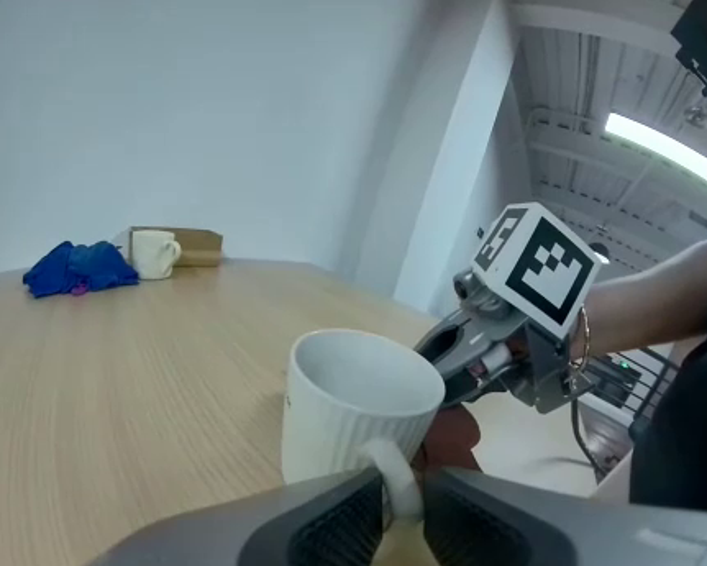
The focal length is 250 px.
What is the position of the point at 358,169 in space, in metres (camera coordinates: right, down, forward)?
(0.013, -0.496, 1.079)

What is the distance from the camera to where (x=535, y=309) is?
125 mm

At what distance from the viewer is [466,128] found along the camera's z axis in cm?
110.0

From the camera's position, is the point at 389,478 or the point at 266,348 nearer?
the point at 389,478

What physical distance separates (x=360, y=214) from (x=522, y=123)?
267.8cm

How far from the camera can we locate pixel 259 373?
258 millimetres

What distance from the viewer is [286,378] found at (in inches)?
10.23

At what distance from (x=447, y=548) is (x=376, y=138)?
4.164 ft

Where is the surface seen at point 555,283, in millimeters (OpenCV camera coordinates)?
(122, -5, 124)

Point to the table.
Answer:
(59, 410)

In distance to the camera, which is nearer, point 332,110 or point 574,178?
point 332,110

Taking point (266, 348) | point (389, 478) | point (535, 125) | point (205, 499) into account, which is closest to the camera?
point (389, 478)

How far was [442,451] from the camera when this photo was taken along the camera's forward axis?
0.15 metres

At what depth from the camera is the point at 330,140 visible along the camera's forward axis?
3.064 ft

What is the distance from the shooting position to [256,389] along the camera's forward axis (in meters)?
0.23

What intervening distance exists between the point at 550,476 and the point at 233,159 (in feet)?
3.26

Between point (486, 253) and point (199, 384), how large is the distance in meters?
0.28

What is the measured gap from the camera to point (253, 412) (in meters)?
0.20
